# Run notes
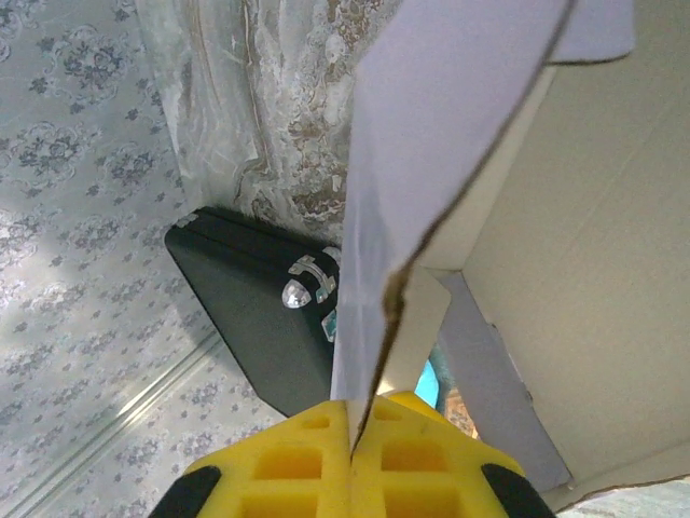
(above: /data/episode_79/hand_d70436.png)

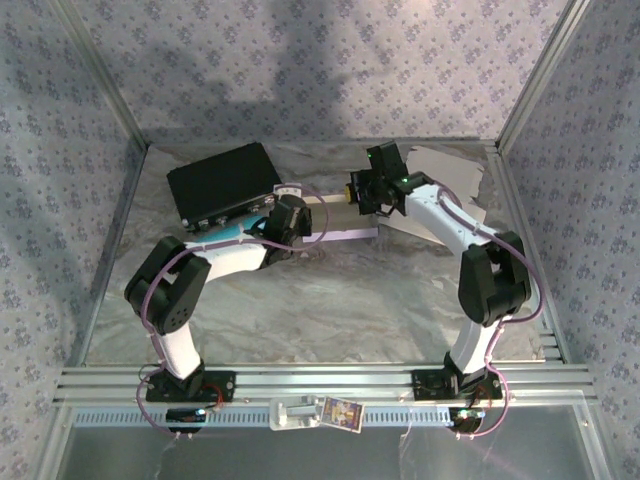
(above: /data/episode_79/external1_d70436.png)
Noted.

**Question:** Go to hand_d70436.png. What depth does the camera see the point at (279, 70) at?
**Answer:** roughly 0.267m

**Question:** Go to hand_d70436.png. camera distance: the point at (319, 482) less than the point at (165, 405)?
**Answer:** yes

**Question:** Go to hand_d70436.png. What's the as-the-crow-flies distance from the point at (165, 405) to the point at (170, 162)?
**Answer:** roughly 0.458m

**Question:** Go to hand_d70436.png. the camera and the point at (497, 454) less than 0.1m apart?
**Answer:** yes

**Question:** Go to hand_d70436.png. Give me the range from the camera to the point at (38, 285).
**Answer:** roughly 0.436m

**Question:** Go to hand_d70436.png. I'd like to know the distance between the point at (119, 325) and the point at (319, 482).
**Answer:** roughly 0.609m

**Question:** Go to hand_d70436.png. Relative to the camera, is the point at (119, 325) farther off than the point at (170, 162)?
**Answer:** yes

